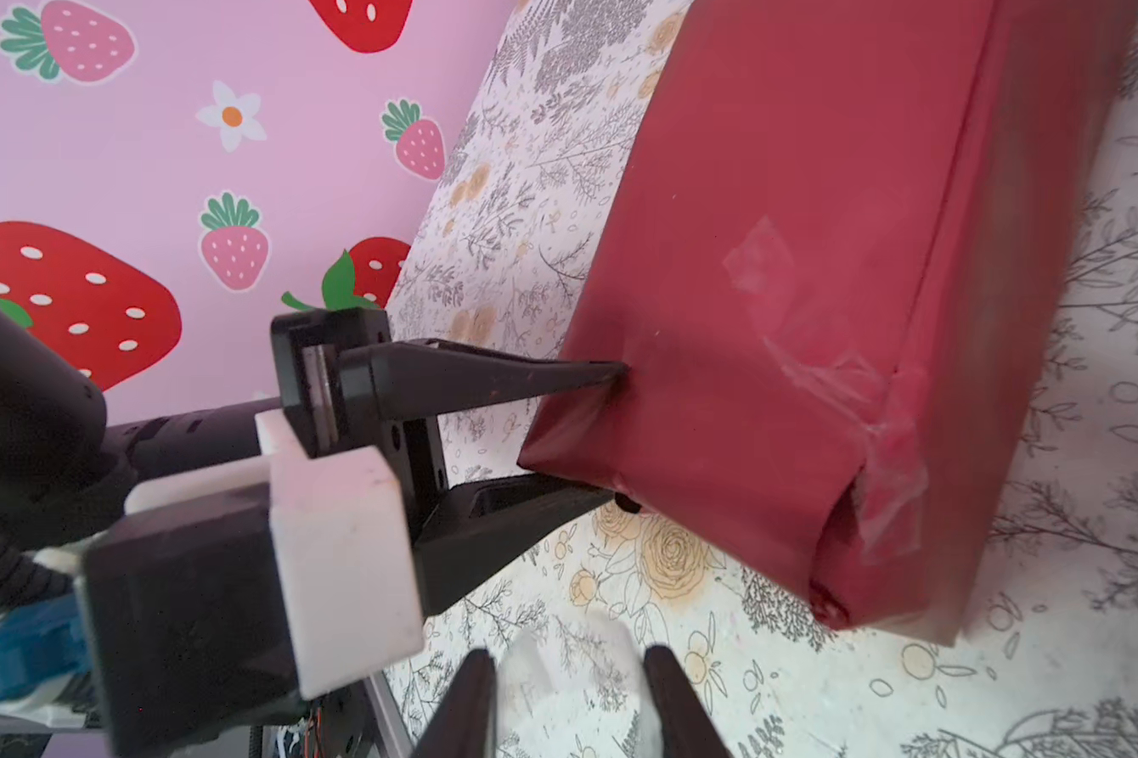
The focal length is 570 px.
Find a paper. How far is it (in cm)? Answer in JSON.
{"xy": [822, 170], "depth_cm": 15.9}
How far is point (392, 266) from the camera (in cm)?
72.2
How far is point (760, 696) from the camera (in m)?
0.201
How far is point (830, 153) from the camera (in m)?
0.158
